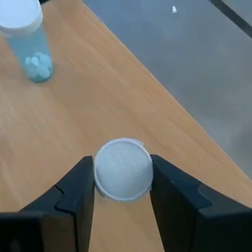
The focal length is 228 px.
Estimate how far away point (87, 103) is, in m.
0.16
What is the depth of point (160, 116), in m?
0.16
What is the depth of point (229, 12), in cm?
89.9
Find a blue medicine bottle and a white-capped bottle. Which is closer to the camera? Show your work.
Blue medicine bottle: at (23, 35), depth ~ 11.1 cm
White-capped bottle: at (122, 170), depth ~ 8.8 cm
Compare the depths: 8.8 < 11.1
Closer to the camera: white-capped bottle
